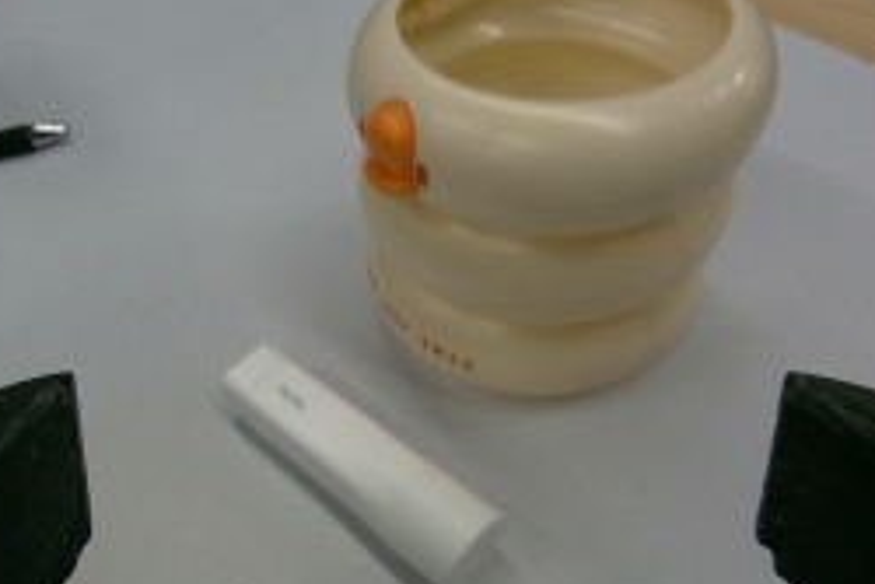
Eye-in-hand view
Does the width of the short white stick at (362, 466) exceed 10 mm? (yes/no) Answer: yes
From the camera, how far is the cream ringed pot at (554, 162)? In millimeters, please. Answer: approximately 162 mm
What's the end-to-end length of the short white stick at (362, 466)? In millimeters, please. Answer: approximately 87 mm
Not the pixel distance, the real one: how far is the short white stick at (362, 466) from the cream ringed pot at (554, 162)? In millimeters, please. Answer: approximately 89 mm
